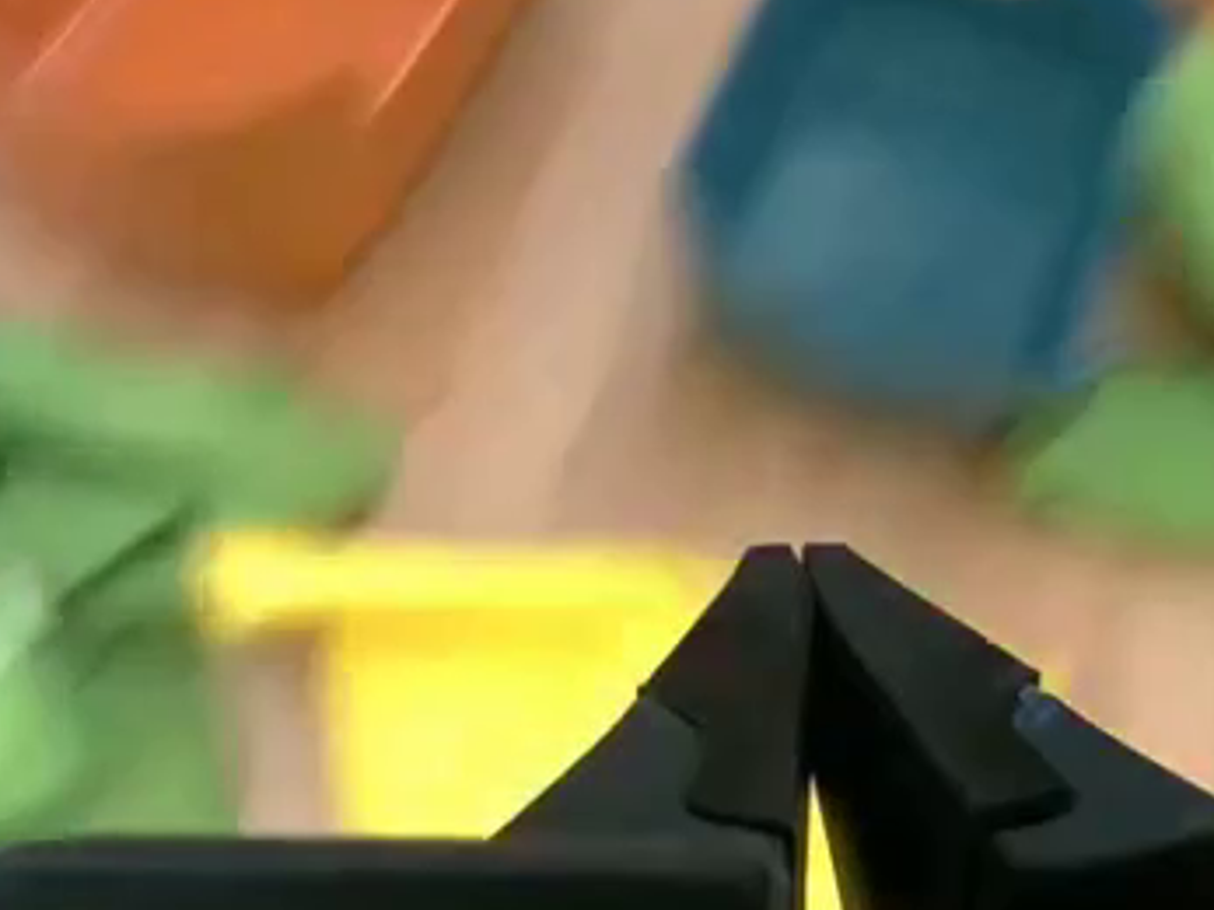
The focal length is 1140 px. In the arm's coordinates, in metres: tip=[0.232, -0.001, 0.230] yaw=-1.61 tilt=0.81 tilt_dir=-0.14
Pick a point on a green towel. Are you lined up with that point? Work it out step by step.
Green towel: pixel (43, 453)
Spot straight below the gripper: (640, 856)
Gap right in the image ≈ -0.198 m
Gap up in the image ≈ 0.121 m
Image right, in the arm's axes = (cos(yaw), sin(yaw)) = (cos(-1.61), sin(-1.61)) = (-0.039, -0.999)
Image up, in the arm's axes = (-sin(yaw), cos(yaw)) = (0.999, -0.039)
Move = gap right × image right + gap up × image up = -0.198 × (-0.039, -0.999) + 0.121 × (0.999, -0.039) = (0.129, 0.193) m
Goal = tip + move = (0.232, -0.001) + (0.129, 0.193) = (0.361, 0.192) m
Length of the move = √(0.129² + 0.193²) = 0.232 m
Lined up (within 0.02 m)? 0.232 ≥ 0.02, so no
